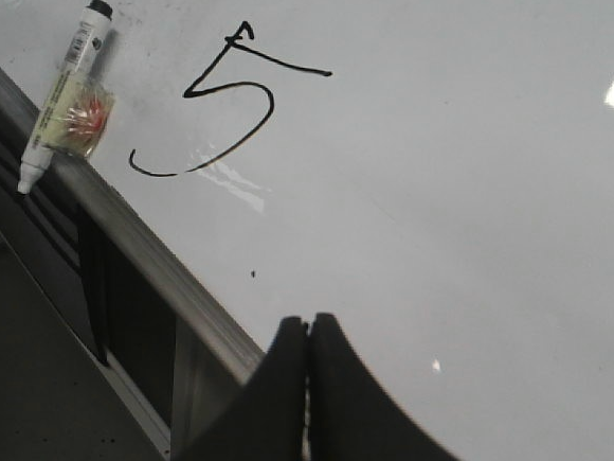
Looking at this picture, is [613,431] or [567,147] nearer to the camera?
[613,431]

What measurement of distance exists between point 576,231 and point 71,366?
108.0 cm

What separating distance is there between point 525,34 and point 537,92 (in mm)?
29

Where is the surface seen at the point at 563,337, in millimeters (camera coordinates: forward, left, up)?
(211, -104, -43)

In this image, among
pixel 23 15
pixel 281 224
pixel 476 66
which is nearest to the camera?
pixel 476 66

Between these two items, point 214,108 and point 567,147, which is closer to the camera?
point 567,147

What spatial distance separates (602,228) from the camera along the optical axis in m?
0.211

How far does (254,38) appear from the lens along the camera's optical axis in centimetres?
29.1

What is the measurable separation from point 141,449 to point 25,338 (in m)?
0.353

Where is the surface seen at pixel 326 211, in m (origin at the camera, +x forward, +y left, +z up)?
(0.258, -0.010, 0.010)

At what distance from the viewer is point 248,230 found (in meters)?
0.272

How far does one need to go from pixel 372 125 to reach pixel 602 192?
0.106 m

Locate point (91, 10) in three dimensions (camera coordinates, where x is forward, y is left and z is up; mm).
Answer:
(308, 128, 131)

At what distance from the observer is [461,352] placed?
22.5 cm

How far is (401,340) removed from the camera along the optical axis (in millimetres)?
234

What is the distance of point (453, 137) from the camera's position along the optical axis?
24.0 cm

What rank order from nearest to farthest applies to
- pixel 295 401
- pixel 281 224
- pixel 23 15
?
pixel 295 401, pixel 281 224, pixel 23 15

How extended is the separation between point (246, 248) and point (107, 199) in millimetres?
97

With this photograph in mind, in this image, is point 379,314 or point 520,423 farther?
point 379,314

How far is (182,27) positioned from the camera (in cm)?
31.2

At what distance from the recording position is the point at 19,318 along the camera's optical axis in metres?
1.137

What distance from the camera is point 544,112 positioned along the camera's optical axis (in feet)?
0.743

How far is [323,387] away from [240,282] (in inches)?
7.37
